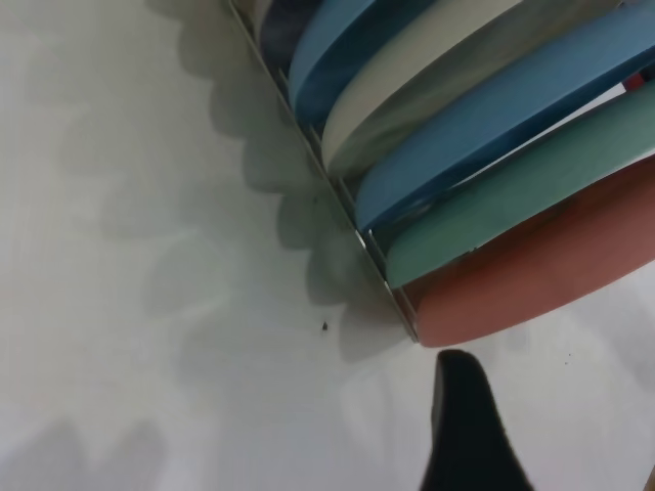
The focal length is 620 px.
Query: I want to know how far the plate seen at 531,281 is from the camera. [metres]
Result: 0.255 metres
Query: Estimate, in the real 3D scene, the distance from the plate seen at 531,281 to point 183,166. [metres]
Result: 0.173 metres
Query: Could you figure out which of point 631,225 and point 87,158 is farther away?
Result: Point 87,158
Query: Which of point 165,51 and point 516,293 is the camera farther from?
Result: Point 165,51
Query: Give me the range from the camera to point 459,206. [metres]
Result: 0.266 metres
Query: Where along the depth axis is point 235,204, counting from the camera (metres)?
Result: 0.323 metres
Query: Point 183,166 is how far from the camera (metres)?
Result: 0.311 metres
